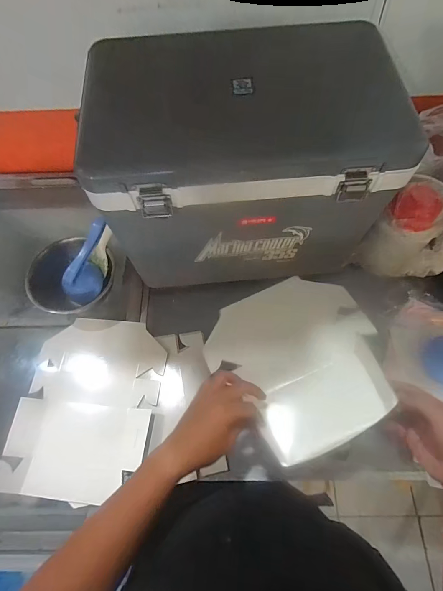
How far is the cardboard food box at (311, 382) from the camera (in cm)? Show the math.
Opposite edges: (252, 294), (359, 434)
Actual span: about 29.3 cm
Apparent span = sqrt((359 - 252)^2 + (434 - 294)^2) = 176 px
Focal length: about 330 px
Distance = focal length * actual span / apparent span = 330 * 29.3 / 176 = 54.9 cm
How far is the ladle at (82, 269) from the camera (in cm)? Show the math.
Opposite edges: (106, 225), (66, 295)
Actual span: about 18.5 cm
Apparent span = sqrt((106 - 66)^2 + (295 - 225)^2) = 81 px
Distance = focal length * actual span / apparent span = 330 * 18.5 / 81 = 75.4 cm
